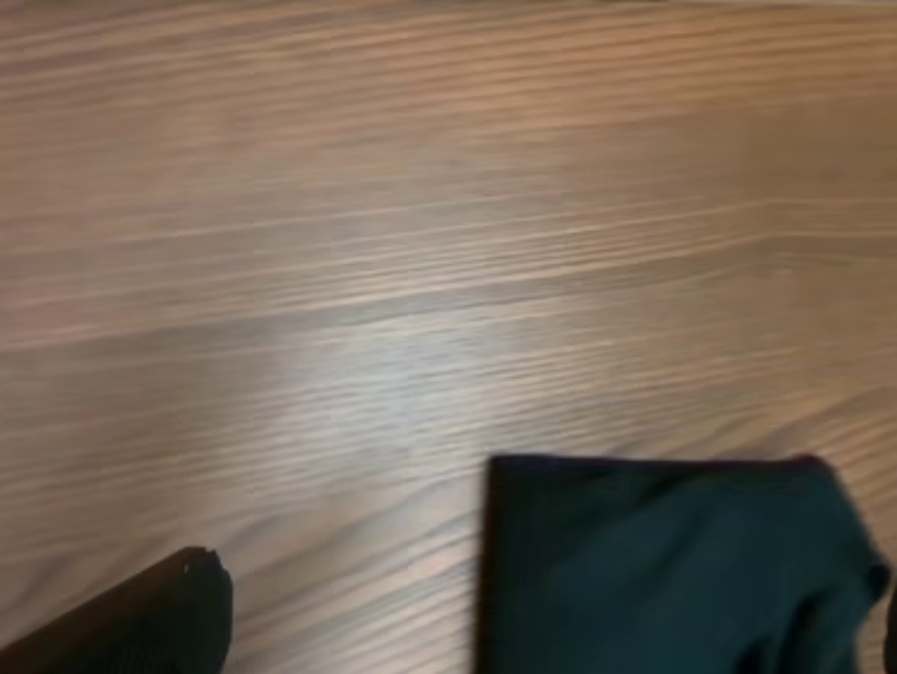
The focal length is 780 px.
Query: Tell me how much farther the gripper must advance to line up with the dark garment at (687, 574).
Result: Close to 23.8 centimeters.
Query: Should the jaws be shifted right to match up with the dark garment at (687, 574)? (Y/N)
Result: Y
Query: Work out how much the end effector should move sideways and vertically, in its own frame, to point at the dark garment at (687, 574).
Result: Move 6.5 centimeters right and 23.0 centimeters down.
